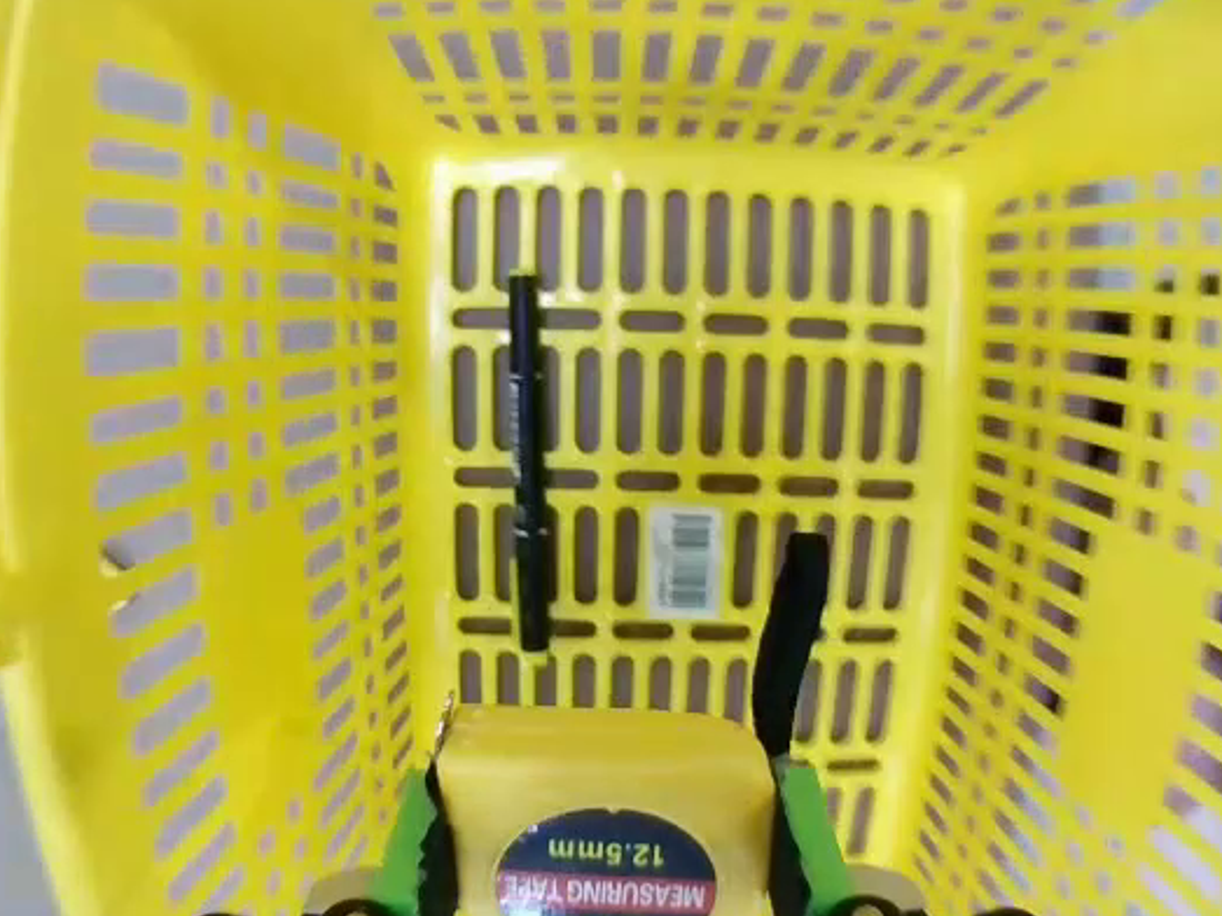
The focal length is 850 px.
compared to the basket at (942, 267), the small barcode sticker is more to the left in this shot.
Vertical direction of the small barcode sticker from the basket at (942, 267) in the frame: down
